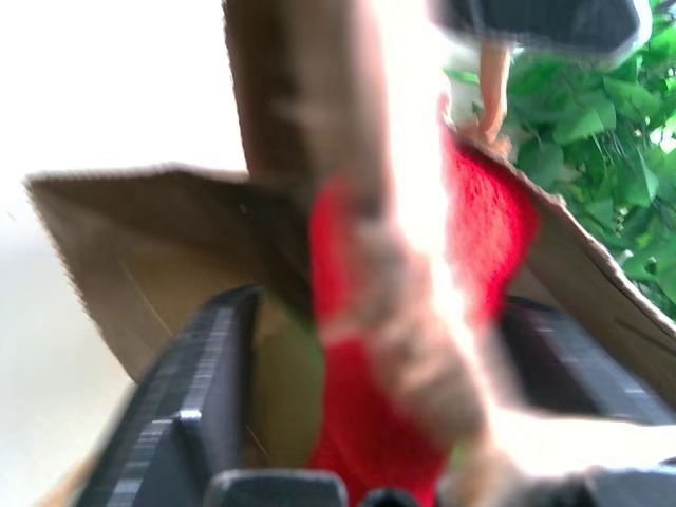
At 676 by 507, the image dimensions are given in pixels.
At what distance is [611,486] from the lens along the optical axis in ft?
0.164

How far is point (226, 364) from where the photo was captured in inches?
2.79

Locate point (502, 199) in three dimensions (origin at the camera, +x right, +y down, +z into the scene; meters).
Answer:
(0.033, -0.011, 0.082)

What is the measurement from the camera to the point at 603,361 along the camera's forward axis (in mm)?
67

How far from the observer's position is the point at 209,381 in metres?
0.064

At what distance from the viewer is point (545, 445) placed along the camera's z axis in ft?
0.195

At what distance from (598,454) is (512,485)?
0.47 inches

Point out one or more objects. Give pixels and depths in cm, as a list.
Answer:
- red plush toy (498, 222): 8.1 cm

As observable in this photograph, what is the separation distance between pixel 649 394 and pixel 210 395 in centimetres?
6.7

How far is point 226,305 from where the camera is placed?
0.085 meters

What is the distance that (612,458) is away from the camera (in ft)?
0.175

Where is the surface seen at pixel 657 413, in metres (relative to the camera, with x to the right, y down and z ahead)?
(0.049, 0.024, 0.062)

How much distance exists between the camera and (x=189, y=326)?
7.5cm

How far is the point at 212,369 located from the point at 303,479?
0.022 metres
